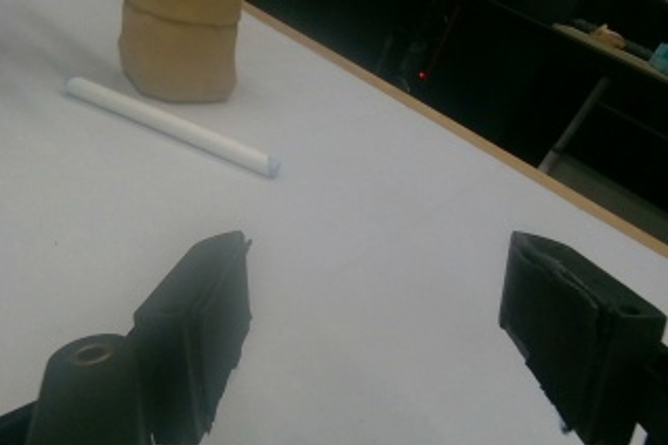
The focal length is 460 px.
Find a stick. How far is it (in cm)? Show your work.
Location: (169, 126)
Edges: (66, 82), (277, 170)
Size in the image = √((277 - 66)² + (170 - 82)²) = 229 px
Actual size ≈ 14.5 cm
Depth = focal length · actual size / size in the image = 460 · 14.5 / 229 = 29.1 cm
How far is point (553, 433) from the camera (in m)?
0.202
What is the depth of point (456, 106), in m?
1.803
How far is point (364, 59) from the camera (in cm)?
181.1
